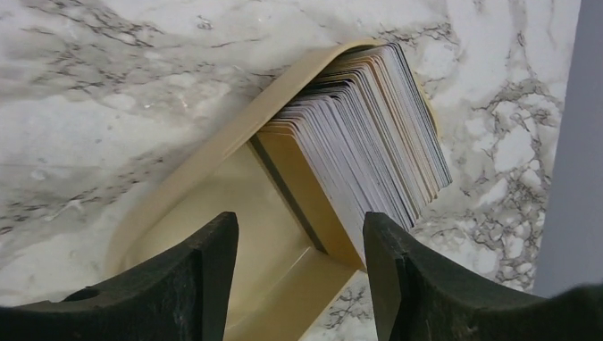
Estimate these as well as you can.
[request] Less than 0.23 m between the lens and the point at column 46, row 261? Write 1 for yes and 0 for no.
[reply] 1
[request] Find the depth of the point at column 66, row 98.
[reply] It's 0.171 m away.
